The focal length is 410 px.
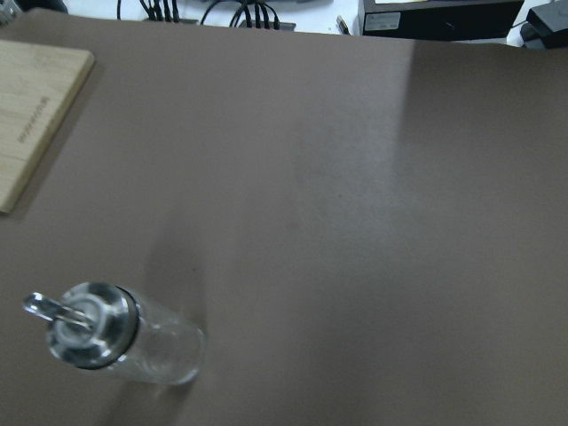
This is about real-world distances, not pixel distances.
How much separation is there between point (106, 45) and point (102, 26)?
0.129ft

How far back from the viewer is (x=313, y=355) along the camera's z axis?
0.382 m

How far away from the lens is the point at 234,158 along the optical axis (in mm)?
475

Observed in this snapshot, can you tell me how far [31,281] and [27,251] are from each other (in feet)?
0.119

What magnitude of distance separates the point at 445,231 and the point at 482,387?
0.147m

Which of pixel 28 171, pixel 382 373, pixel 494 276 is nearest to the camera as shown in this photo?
pixel 382 373

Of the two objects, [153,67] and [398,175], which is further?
[153,67]

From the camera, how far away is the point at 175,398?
14.88 inches

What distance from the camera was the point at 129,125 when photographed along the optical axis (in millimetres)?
508

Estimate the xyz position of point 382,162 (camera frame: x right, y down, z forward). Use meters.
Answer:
(0.108, -0.054, 0.454)

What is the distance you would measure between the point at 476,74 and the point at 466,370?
0.336 meters

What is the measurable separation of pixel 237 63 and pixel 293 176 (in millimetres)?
183

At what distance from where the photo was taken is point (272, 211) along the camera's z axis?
444 millimetres

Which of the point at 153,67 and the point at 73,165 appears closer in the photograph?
the point at 73,165

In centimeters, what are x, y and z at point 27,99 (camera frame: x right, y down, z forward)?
(-32.8, -14.2, 52.0)

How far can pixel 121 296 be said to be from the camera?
268 mm

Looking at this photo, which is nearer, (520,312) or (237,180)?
(520,312)

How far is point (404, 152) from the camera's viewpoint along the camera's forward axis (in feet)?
1.501

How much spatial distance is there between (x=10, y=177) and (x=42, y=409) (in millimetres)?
260

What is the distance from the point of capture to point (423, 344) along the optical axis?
0.377m

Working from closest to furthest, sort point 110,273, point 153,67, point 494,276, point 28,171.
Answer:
1. point 494,276
2. point 110,273
3. point 28,171
4. point 153,67

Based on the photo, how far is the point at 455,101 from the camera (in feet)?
1.568

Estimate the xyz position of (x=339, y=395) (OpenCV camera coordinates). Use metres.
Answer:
(0.049, 0.164, 0.366)
